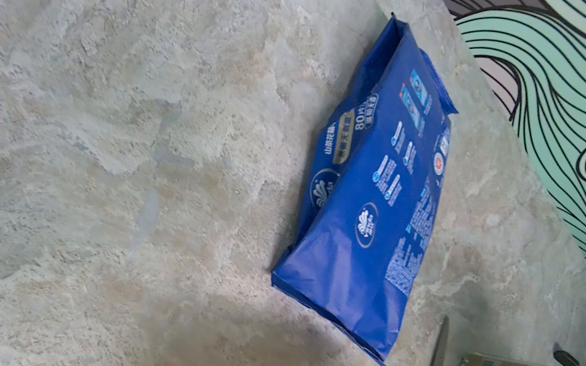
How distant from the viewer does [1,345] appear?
0.378 ft

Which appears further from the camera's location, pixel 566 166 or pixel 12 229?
pixel 566 166

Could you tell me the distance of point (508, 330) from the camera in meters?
0.429

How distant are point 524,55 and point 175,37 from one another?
1.395 ft

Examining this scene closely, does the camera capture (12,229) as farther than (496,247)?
No

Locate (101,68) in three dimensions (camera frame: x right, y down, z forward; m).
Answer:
(-0.097, -0.054, 0.166)

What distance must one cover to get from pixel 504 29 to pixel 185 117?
0.406m

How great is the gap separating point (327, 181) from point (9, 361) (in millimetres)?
197

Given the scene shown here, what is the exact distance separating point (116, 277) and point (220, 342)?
7.0 centimetres

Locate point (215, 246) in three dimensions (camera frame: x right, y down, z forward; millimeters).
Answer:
(-45, 35, 193)

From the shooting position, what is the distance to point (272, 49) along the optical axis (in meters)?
0.248

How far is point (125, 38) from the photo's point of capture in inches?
6.99

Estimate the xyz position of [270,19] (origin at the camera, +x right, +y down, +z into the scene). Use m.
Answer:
(-0.019, -0.101, 0.251)

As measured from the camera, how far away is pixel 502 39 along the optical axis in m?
0.471

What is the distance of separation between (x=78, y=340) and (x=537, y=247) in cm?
54.9

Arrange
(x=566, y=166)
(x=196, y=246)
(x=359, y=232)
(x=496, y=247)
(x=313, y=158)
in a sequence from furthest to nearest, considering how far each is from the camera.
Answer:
(x=566, y=166), (x=496, y=247), (x=313, y=158), (x=359, y=232), (x=196, y=246)

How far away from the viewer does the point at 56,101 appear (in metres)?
0.148

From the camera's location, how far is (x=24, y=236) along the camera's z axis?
0.129 m

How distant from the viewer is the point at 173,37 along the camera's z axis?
19.7 cm

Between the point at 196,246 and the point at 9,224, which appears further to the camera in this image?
the point at 196,246

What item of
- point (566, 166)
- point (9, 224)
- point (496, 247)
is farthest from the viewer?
point (566, 166)

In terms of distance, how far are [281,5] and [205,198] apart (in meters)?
0.143

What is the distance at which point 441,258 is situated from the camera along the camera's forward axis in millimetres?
355
